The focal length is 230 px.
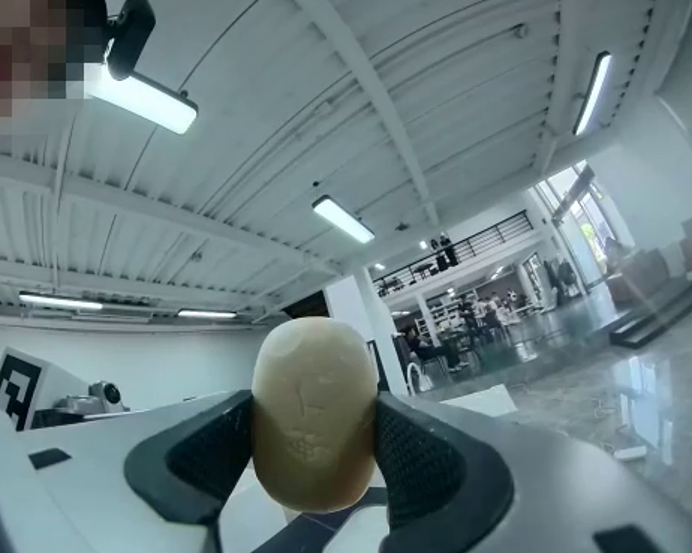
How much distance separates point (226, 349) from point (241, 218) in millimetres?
3892

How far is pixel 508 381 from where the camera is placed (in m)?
2.854

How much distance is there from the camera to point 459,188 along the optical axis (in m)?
3.027

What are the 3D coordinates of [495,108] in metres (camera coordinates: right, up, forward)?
(1.537, 1.655, 1.812)

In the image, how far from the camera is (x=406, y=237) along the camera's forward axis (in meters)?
3.820

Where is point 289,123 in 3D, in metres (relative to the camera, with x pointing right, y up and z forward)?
(-0.386, 1.145, 1.473)

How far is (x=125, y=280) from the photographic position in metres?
2.261

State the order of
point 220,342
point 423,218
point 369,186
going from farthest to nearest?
point 220,342 → point 423,218 → point 369,186

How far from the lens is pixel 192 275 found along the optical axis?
286.3cm

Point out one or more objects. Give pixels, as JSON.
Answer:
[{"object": "soap", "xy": [315, 414]}]

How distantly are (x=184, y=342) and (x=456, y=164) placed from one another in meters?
5.698

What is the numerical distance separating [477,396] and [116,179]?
3008 millimetres

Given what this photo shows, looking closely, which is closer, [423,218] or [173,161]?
[173,161]

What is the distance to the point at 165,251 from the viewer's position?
7.141 feet

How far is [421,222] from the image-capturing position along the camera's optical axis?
3718 millimetres

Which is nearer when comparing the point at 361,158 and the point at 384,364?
the point at 361,158

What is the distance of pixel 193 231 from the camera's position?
75.21 inches

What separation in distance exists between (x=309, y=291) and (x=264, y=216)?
2390 mm
